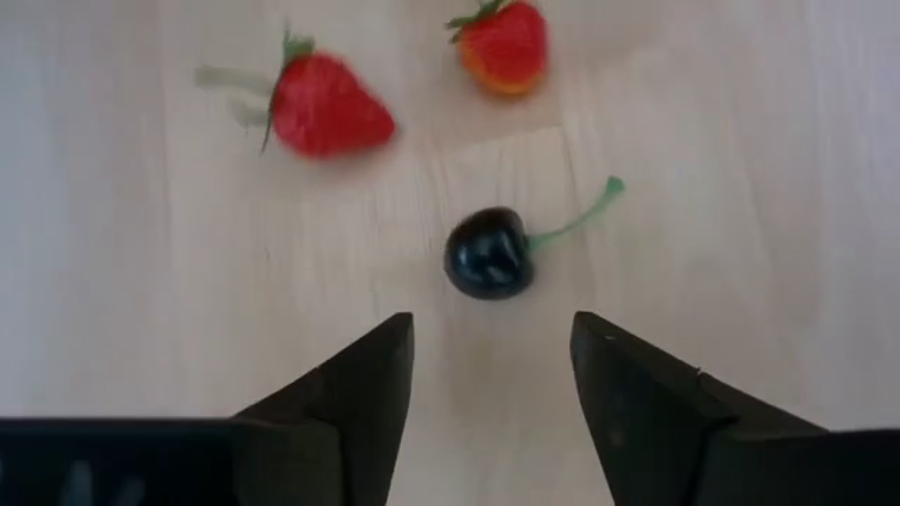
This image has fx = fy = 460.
How far should the jaws open to grab the glossy black cherry? Tell me briefly. -> Best guess: 1.0 inches.
Please determine how far apart the counter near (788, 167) and the glossy black cherry near (490, 253) are. Tell me briefly. -> roughly 3.5 inches
